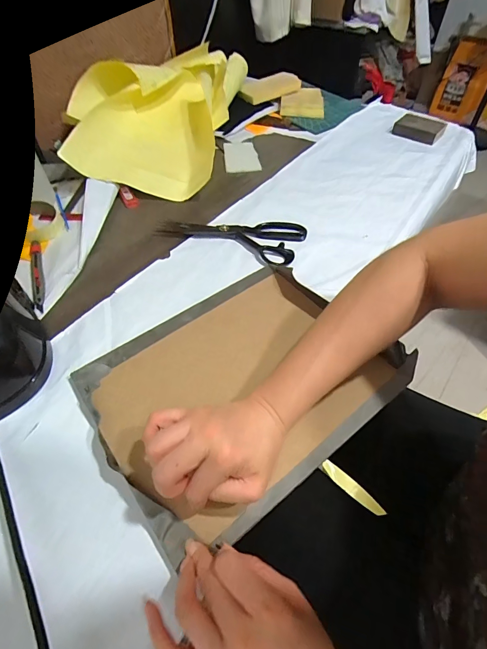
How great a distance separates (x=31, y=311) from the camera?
0.458m

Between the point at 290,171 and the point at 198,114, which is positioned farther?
the point at 198,114

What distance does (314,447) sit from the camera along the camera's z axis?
0.352 metres

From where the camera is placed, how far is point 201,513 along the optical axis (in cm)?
31.4

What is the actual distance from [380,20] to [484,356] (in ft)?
3.927

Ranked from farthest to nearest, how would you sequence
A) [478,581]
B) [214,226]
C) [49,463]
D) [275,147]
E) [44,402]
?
[275,147]
[214,226]
[44,402]
[49,463]
[478,581]

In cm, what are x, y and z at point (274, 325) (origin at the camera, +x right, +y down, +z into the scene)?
(4.0, 0.2, 44.2)

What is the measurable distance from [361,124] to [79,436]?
0.885 m

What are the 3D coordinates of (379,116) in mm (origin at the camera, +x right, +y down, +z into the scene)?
(339, -519, 864)

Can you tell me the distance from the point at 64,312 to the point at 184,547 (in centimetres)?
35.1

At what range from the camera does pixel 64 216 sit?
60.1 cm

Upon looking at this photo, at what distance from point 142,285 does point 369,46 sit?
1305 millimetres

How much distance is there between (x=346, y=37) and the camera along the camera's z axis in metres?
1.168

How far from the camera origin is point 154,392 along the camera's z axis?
38.4 centimetres

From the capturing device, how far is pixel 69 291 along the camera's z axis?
50.5cm

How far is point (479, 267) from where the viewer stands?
0.284 meters

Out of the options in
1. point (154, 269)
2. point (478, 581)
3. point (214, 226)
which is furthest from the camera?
point (214, 226)

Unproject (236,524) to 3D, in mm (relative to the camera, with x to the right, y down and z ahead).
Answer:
(-6, 178, 308)

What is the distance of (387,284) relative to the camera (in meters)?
0.333

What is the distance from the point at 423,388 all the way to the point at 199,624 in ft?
4.065

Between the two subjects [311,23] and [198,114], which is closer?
[198,114]

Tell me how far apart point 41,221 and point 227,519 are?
1.890ft
